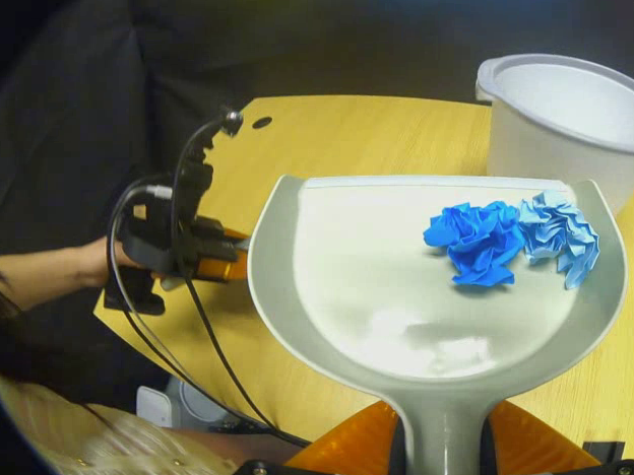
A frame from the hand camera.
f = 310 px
A string stretched from pixel [485, 327] to the grey-white dustpan @ [377, 287] would measure 0.063 m.
Pixel [293, 277] appears at a camera distance of 0.181 m.
From the lens, the grey-white dustpan @ [377, 287] is about 0.164 m away.
